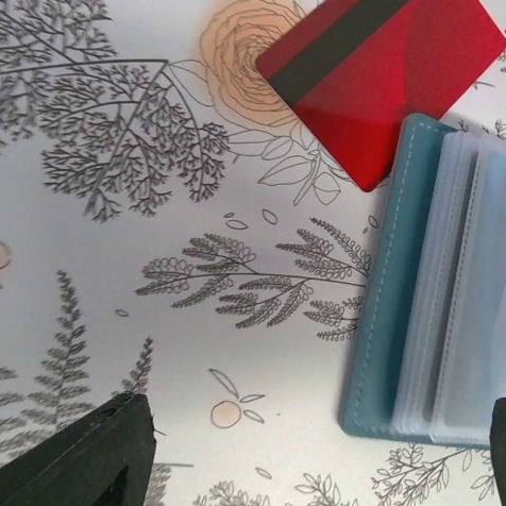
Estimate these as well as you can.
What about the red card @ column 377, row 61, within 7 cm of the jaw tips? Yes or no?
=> no
